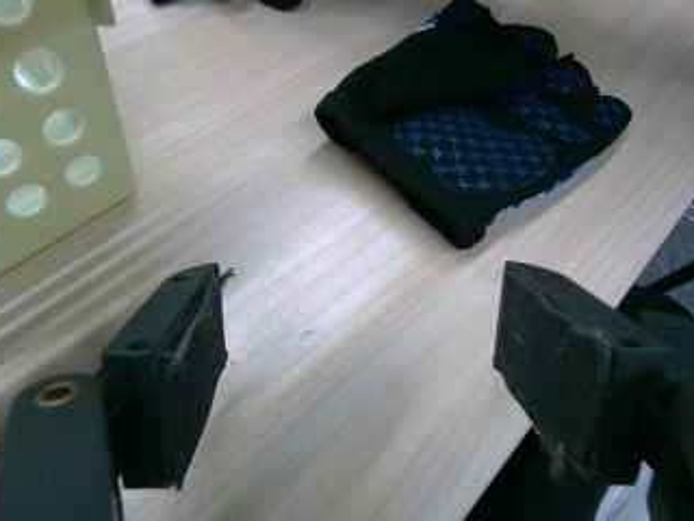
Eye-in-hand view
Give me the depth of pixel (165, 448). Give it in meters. 0.06 meters
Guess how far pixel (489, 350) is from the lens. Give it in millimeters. 133 millimeters
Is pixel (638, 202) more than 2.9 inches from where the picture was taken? Yes
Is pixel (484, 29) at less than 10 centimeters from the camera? No
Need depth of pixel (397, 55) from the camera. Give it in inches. 7 inches
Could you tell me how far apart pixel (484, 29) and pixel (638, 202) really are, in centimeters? 9 centimeters
